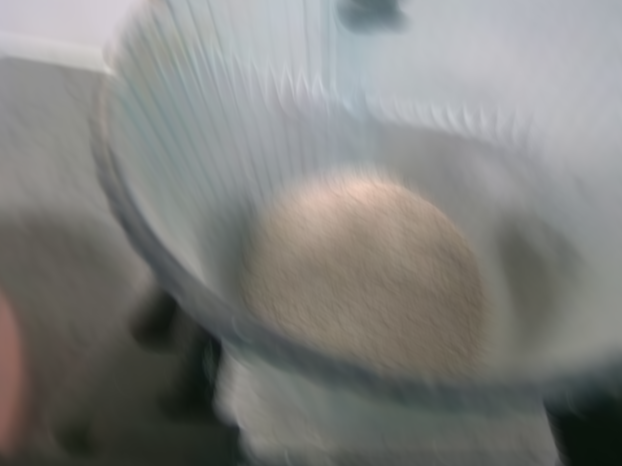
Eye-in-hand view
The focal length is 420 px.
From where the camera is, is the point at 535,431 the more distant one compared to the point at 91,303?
nope
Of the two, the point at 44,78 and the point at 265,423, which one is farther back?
the point at 44,78
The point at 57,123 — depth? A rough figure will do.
~0.27 metres
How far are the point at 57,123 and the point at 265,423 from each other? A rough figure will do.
~0.22 metres
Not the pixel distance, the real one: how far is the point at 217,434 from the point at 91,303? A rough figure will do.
~0.17 metres
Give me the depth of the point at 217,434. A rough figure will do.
~0.06 metres
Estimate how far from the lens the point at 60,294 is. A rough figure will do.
~0.21 metres
